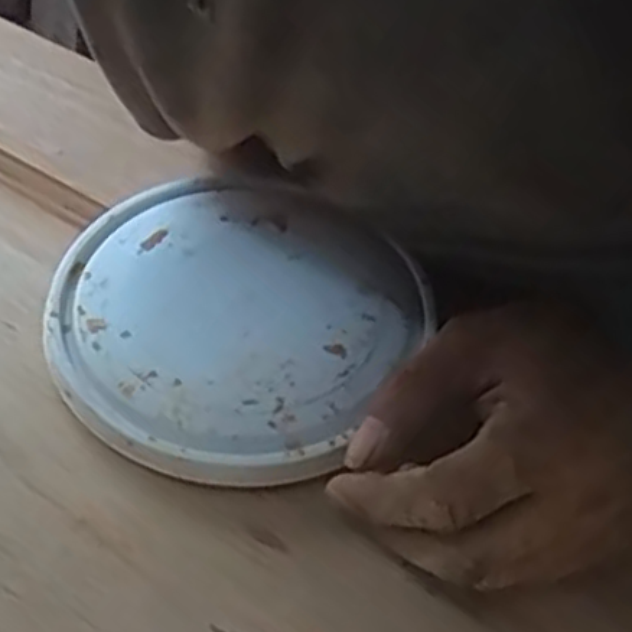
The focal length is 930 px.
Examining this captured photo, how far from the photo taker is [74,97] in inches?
20.47

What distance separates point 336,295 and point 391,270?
0.101 feet

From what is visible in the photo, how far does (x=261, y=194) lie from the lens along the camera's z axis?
1.501 feet

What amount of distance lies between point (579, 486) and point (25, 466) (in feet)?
0.703

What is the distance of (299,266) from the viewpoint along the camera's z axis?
43.8 centimetres

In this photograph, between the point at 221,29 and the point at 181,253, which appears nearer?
the point at 221,29

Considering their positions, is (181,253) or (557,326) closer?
(557,326)

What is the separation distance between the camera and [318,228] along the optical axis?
0.451 m

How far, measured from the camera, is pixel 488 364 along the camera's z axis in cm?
34.8

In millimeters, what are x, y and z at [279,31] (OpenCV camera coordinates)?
(-12, -91, 299)

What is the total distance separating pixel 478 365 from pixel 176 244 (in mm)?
162

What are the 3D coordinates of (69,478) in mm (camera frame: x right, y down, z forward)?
(-100, 66, 372)

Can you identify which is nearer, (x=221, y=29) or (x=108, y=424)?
(x=221, y=29)

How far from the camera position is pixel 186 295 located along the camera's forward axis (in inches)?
16.45

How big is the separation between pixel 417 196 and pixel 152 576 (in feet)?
0.582

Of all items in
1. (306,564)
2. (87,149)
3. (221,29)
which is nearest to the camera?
(221,29)

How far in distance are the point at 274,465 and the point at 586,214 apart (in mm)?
152

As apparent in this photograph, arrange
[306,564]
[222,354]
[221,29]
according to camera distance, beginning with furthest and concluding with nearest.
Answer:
[222,354], [306,564], [221,29]

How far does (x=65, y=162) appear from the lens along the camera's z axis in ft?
1.609

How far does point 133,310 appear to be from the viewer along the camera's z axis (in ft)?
1.332

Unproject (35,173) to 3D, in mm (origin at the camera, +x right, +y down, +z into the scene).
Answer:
(-151, -76, 489)

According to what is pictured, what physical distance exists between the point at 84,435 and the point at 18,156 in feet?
0.613

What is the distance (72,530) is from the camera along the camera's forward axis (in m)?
0.358
